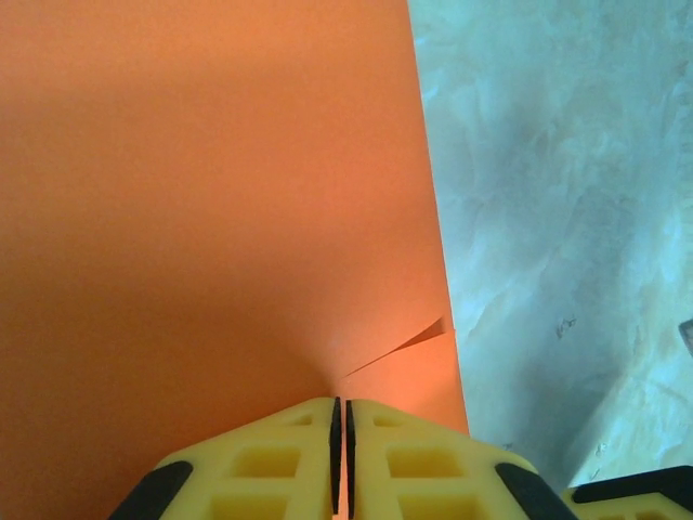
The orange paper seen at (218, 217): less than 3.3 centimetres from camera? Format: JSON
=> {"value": false}
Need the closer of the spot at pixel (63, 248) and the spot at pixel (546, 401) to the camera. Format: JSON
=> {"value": "spot at pixel (63, 248)"}
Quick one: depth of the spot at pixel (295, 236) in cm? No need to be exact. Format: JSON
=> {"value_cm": 9}
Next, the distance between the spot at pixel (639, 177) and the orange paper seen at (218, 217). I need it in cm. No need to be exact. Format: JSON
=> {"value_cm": 20}
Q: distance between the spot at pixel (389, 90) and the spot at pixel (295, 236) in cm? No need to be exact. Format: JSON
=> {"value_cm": 4}
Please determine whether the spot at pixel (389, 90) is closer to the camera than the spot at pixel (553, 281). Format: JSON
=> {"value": true}
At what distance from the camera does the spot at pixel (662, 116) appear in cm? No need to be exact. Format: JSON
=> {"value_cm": 20}
